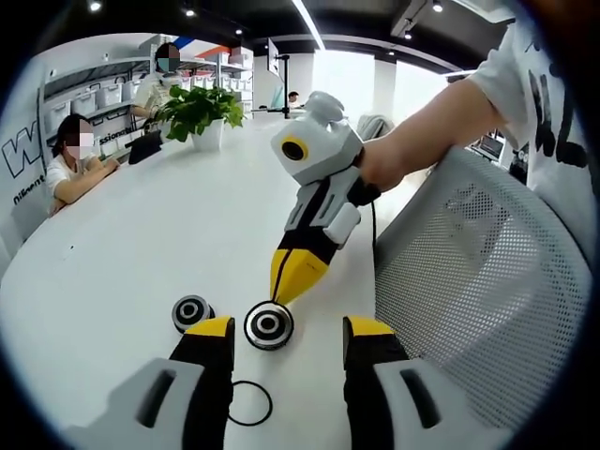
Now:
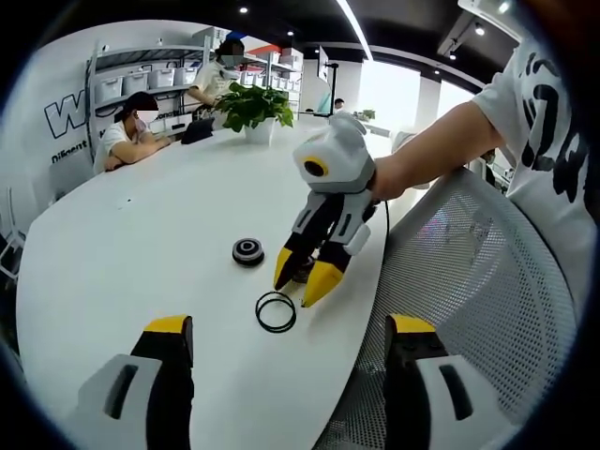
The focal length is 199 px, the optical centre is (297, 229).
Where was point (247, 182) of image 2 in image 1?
[192, 203]
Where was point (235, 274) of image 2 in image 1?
hidden
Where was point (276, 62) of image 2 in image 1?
[225, 63]
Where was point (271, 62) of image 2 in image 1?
[220, 63]
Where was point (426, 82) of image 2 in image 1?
[380, 65]
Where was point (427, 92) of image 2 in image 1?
[382, 74]
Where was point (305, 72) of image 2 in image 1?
[255, 69]
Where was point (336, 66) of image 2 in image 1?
[286, 57]
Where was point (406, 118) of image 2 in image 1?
[364, 102]
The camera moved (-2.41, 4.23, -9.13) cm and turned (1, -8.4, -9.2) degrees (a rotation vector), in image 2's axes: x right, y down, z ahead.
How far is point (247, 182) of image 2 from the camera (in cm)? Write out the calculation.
Match in image 1: (192, 203)
Lens distortion: too large to triangulate
Depth ≈ 48.7 cm
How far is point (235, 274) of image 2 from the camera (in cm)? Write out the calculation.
Match in image 1: hidden, so can't triangulate
Depth ≈ 25.0 cm
